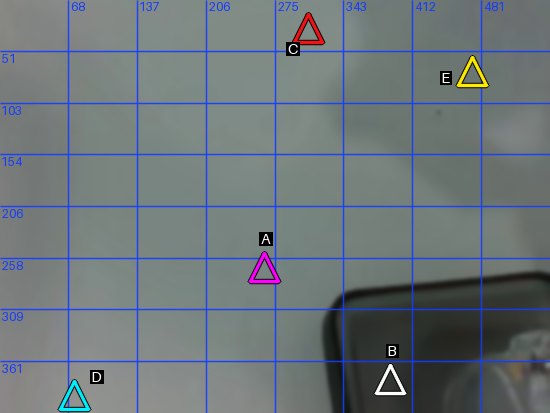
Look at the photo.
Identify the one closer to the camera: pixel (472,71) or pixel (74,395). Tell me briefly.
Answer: Pixel (74,395), by the look of it.
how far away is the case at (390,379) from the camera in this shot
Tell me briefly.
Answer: It's 24.4 centimeters away.
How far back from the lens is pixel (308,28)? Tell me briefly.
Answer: 28.5 centimeters.
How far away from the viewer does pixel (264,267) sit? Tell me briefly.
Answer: Roughly 25.7 centimeters from the viewpoint.
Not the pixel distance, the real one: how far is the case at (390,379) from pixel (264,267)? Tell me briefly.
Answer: About 4.6 centimeters.
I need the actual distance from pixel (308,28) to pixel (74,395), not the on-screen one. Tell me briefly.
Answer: That's roughly 12.8 centimeters.
